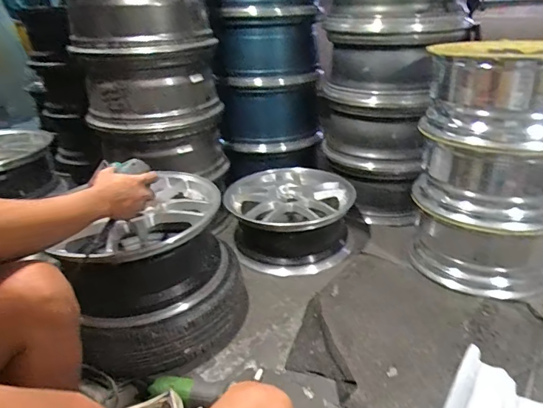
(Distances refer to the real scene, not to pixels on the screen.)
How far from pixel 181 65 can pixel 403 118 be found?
77.5cm

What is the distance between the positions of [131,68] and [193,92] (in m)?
0.205

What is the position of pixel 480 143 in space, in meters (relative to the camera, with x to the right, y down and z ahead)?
(0.565, -0.162, 1.097)

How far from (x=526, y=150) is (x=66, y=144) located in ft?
5.646

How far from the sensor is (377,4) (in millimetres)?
1409

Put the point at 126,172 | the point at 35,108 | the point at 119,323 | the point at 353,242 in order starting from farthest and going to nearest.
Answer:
the point at 35,108, the point at 353,242, the point at 119,323, the point at 126,172

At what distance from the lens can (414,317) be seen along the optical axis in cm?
114.4

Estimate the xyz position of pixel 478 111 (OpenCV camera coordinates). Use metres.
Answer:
(0.557, -0.249, 1.097)

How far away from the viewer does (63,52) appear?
5.246 ft

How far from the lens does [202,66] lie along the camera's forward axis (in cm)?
144.9

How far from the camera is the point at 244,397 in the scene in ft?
1.583

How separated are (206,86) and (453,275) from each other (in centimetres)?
104.6

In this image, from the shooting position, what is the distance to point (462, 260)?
1.232 meters

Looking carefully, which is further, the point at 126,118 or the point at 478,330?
the point at 126,118

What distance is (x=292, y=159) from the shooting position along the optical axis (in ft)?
5.601

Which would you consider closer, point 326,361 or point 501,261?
point 326,361

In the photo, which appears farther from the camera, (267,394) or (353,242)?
(353,242)

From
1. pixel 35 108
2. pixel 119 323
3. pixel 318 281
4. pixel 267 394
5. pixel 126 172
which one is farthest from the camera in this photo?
pixel 35 108

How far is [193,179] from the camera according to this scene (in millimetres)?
1224

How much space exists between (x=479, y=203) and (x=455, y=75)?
1.188 feet

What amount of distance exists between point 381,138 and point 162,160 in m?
0.794

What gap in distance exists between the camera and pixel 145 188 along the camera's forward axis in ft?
2.778

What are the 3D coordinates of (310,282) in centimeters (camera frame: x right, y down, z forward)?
(12.5, 25.0, 129.6)
